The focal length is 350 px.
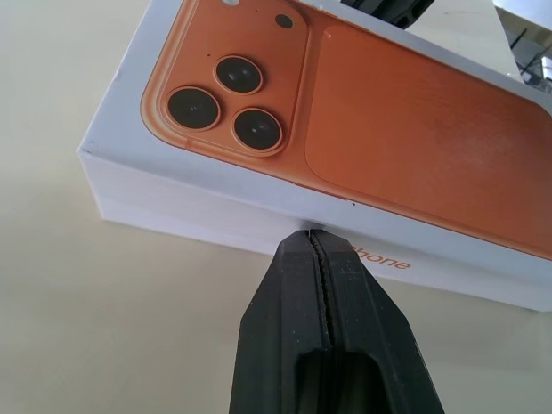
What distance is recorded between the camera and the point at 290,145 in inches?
3.68

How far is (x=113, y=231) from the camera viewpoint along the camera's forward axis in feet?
0.387

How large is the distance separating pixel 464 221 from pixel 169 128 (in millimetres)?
86

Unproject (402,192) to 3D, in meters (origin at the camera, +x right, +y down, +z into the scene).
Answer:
(0.035, -0.004, 0.097)

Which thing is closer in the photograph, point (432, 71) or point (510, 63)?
point (432, 71)

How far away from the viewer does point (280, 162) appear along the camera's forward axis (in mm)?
91

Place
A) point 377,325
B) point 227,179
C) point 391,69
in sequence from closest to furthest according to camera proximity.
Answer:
1. point 377,325
2. point 227,179
3. point 391,69

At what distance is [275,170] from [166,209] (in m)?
0.033

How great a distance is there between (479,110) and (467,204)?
0.042 metres

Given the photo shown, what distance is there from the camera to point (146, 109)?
87 millimetres

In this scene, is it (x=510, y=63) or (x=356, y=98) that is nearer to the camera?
(x=356, y=98)

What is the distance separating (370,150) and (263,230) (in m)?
0.038

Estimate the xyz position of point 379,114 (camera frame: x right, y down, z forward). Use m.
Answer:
(0.031, -0.028, 0.106)

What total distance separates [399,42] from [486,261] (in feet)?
0.264

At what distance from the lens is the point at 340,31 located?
11.7cm

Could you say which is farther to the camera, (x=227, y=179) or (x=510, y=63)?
(x=510, y=63)

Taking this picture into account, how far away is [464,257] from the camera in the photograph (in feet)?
0.323

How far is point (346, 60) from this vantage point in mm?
112

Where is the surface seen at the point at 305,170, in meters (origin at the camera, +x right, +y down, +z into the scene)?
(0.008, -0.009, 0.092)

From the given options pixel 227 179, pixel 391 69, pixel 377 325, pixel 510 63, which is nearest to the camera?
pixel 377 325

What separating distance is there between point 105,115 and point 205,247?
5.6cm

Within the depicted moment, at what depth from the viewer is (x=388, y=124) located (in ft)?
0.345

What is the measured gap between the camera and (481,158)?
11.4cm
